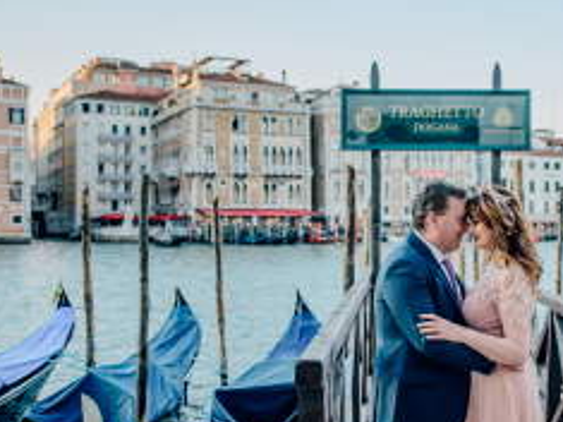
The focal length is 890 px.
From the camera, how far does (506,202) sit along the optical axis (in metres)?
2.87

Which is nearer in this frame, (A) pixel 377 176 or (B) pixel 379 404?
(B) pixel 379 404

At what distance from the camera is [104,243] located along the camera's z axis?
219 feet

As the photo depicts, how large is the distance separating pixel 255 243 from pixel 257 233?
72cm

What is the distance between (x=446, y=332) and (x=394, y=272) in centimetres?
26

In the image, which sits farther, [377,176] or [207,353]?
[207,353]

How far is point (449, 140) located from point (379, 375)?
4.29 m

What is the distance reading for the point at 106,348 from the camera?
1885cm

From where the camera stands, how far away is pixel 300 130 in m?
72.0

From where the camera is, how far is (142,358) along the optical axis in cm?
869

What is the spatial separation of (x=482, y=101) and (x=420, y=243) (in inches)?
170

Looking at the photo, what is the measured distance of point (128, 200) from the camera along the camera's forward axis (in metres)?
76.1

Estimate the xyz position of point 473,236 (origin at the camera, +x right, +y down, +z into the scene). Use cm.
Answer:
(64, 8, 290)

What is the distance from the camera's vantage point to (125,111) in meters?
76.1

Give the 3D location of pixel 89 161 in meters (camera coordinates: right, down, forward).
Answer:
(-14.77, -3.85, 73.88)

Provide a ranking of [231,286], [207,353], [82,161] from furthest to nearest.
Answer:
[82,161], [231,286], [207,353]

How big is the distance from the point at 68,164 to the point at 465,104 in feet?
241

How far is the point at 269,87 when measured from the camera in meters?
71.2

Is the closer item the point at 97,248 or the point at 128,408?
the point at 128,408

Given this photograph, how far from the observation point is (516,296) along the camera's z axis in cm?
278

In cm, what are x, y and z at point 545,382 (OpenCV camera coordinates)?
(172, 113, 562)

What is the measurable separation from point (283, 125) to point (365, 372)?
65445 mm

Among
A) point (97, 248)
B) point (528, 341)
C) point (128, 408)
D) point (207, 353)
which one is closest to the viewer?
point (528, 341)
